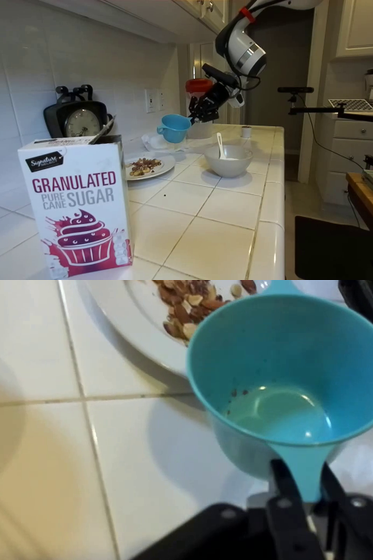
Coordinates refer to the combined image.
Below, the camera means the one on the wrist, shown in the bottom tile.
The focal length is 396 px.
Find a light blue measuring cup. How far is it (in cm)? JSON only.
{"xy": [298, 359], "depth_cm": 21.5}
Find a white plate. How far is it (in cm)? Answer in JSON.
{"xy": [112, 306], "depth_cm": 28.2}
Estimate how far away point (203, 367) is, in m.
0.189
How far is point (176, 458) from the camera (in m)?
0.272
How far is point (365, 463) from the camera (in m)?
0.289
